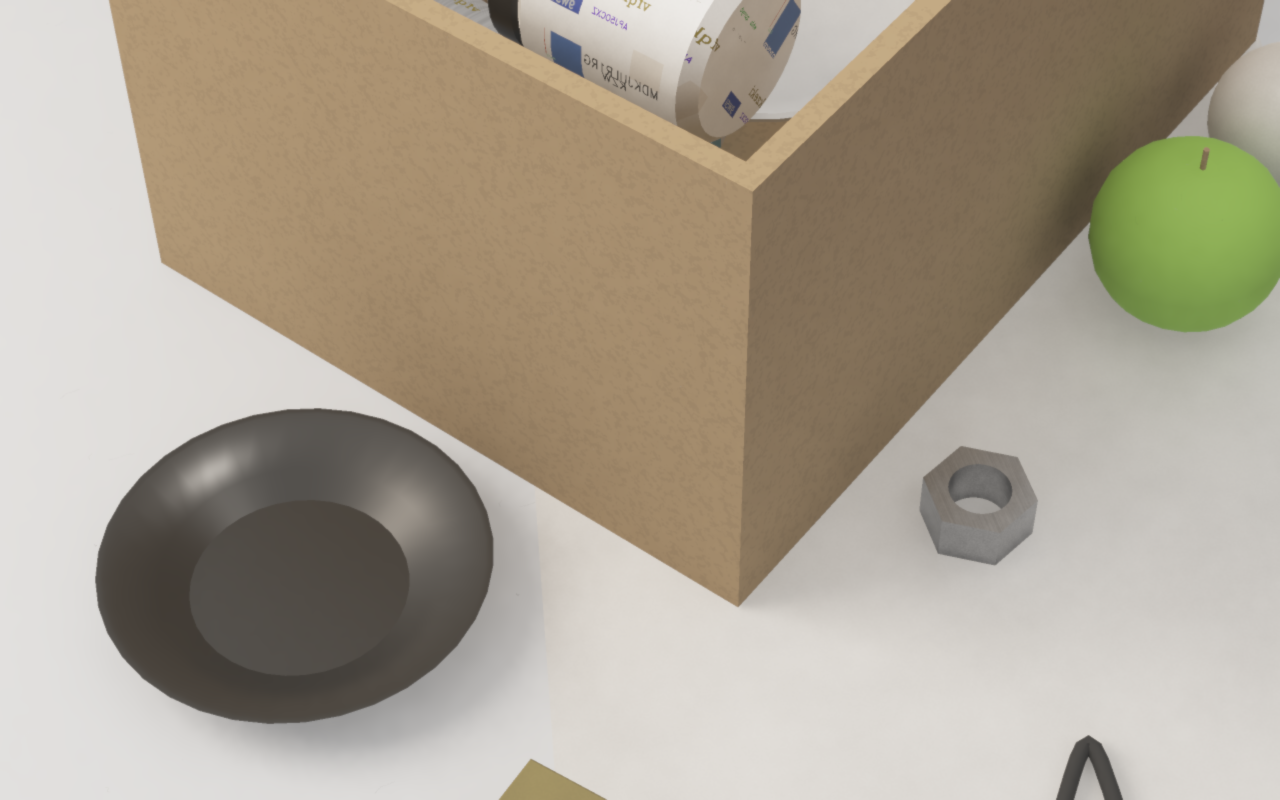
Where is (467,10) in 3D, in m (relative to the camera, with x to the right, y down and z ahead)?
(-0.069, -0.155, 1.086)

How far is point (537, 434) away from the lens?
1041mm

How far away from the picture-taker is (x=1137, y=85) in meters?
1.127

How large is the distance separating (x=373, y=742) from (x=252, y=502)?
120 millimetres

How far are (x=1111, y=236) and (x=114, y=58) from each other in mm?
460

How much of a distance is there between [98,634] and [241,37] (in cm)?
22.9

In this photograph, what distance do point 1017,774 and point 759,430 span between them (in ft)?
0.511

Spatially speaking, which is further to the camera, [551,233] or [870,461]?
[870,461]

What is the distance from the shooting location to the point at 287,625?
101.9 centimetres

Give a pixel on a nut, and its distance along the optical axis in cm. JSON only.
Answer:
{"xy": [983, 483], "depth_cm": 105.5}

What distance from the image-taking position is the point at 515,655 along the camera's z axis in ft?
3.329

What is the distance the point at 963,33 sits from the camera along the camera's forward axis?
94.4 centimetres

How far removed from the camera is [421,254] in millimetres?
1012

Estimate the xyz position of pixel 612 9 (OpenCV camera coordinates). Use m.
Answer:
(-0.010, -0.142, 0.988)

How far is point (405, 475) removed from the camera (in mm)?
1054

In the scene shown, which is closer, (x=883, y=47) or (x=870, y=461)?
(x=883, y=47)

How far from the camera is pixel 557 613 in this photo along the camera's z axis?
1027mm

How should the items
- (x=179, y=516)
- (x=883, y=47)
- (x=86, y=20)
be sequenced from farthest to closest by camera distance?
(x=86, y=20) → (x=179, y=516) → (x=883, y=47)
